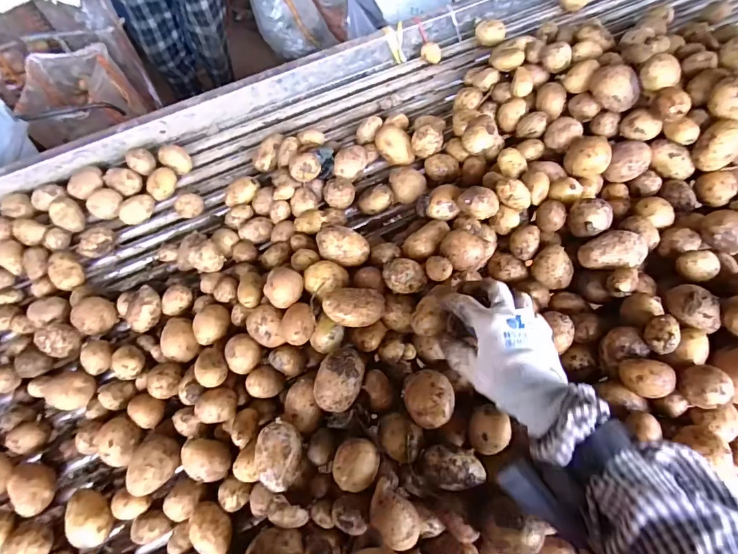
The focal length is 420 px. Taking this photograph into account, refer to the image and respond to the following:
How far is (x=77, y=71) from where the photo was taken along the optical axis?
117.3cm

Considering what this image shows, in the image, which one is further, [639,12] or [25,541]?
[639,12]

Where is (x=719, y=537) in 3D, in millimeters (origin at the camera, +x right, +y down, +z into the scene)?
(222, 165, 268)

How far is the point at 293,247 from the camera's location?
1.908 feet

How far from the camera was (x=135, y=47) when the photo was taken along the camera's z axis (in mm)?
1580

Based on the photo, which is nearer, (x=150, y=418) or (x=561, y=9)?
(x=150, y=418)

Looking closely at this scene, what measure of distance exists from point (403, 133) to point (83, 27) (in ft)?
4.773

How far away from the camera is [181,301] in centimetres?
56.2

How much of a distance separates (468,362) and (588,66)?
1.565 ft

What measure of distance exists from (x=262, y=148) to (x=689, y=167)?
60.6 cm

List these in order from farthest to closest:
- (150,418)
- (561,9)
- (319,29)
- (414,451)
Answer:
1. (319,29)
2. (561,9)
3. (150,418)
4. (414,451)

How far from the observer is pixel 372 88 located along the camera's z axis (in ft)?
2.539

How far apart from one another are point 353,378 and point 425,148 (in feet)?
1.209

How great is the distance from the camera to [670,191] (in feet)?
1.865

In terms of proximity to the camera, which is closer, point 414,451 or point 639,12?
point 414,451

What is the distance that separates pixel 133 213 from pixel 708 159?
80.6cm

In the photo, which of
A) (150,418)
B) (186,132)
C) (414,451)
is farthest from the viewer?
(186,132)

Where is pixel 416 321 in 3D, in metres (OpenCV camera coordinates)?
(0.055, 0.051, 0.488)

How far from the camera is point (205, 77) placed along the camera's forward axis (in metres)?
1.627

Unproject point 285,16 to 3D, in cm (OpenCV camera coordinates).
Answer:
(-34.0, -105.9, 171.9)

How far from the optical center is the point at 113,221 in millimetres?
668

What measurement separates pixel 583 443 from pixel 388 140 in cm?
49.2

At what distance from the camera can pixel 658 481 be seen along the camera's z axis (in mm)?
294
